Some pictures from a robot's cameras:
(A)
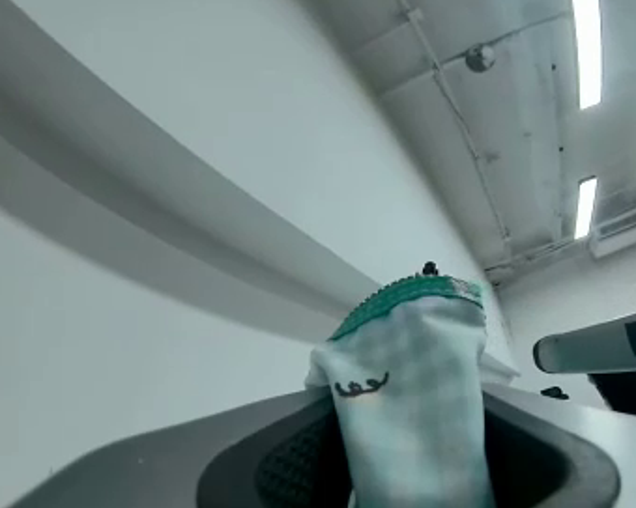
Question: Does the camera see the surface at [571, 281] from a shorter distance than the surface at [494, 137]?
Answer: no

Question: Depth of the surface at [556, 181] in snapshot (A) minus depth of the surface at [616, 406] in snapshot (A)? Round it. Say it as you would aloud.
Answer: two hundred forty-four centimetres

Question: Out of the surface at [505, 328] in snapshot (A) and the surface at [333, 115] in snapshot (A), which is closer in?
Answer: the surface at [333, 115] in snapshot (A)

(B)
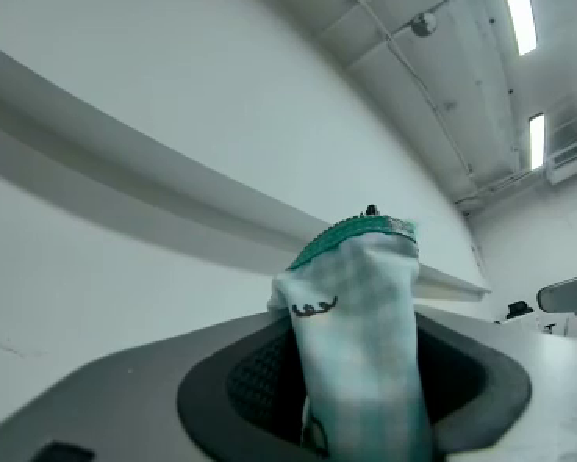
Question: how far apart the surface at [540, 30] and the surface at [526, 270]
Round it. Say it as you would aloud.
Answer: three hundred ninety-five centimetres

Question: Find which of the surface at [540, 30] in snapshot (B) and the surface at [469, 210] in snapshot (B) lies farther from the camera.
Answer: the surface at [469, 210] in snapshot (B)

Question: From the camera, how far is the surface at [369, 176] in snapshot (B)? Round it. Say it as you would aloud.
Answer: one hundred fourteen centimetres

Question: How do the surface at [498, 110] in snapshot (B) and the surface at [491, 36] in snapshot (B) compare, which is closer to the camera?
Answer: the surface at [491, 36] in snapshot (B)

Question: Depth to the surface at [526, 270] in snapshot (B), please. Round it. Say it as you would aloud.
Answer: two hundred ninety-eight centimetres

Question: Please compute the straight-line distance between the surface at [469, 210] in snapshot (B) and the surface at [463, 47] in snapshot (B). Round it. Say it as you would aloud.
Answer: three hundred fifty-two centimetres

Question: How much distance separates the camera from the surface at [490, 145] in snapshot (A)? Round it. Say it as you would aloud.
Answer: two hundred thirty-three centimetres

